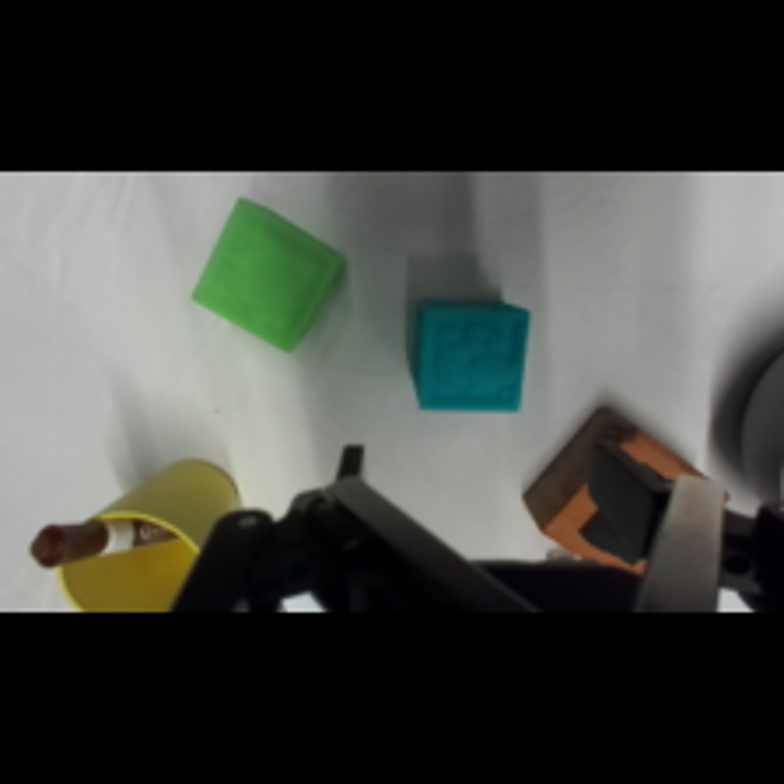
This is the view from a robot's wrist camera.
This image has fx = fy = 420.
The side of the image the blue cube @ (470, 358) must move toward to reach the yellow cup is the left.
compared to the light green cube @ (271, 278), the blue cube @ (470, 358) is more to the right in this shot.
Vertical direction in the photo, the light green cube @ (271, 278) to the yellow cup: down.
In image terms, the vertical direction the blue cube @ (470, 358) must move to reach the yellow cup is down.
